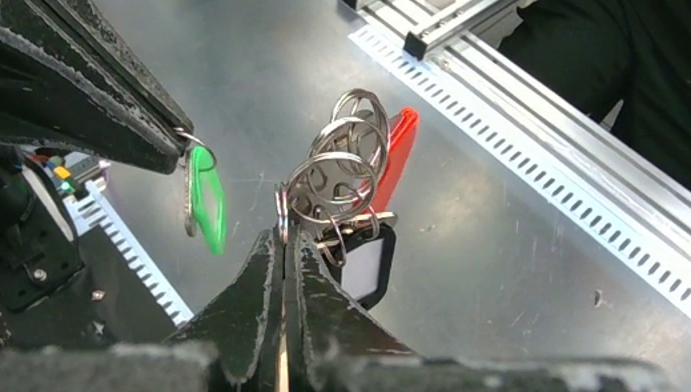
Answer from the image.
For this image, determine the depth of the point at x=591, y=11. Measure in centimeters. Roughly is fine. 79
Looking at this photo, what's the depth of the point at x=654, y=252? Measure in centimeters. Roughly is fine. 57
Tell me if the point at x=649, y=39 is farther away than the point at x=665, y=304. yes
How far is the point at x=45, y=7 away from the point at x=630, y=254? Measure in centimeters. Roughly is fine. 57
